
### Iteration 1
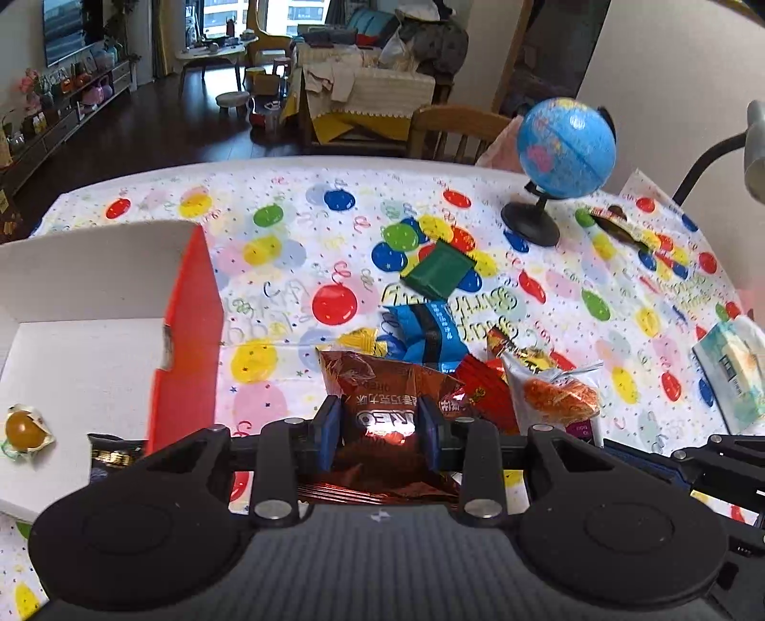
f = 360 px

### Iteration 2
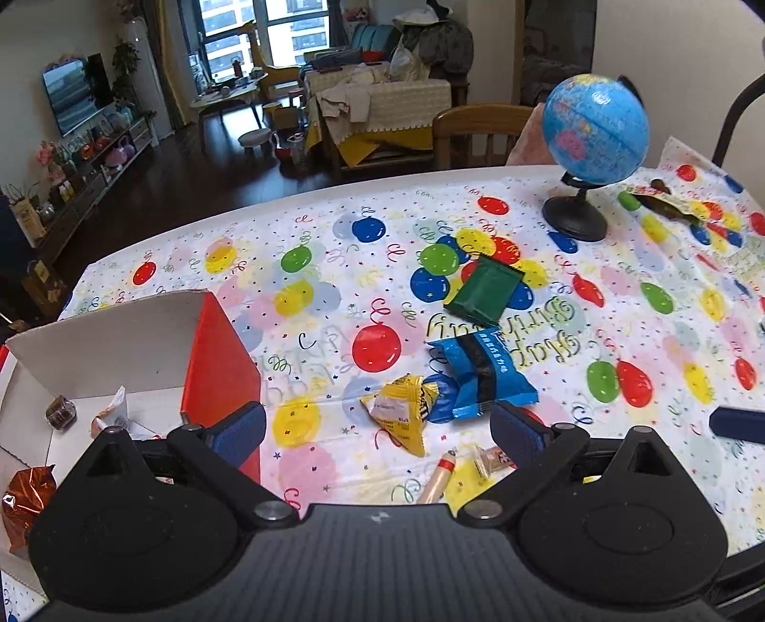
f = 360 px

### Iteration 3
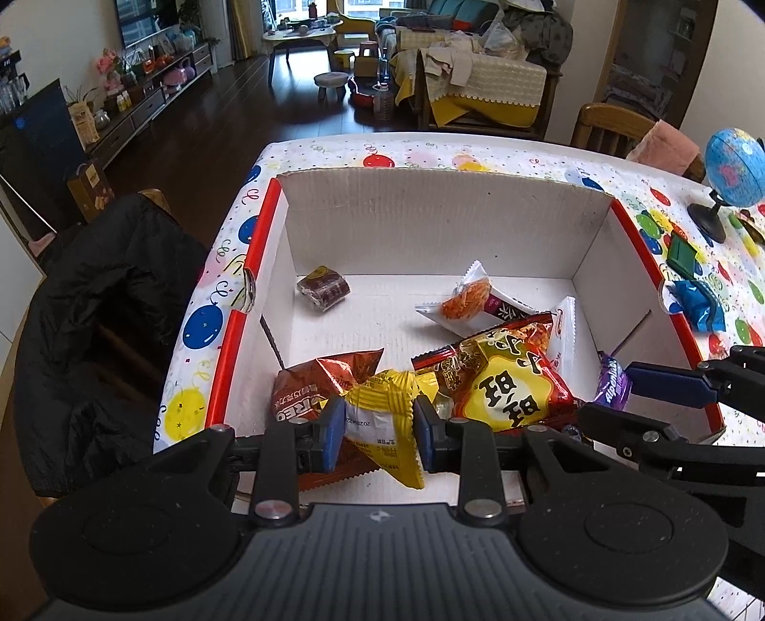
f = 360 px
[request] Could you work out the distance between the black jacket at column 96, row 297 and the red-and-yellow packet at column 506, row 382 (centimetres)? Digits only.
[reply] 42.6
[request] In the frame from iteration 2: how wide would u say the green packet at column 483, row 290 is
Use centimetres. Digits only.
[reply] 4.9
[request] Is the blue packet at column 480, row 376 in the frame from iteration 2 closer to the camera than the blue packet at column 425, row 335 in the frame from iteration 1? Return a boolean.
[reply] True
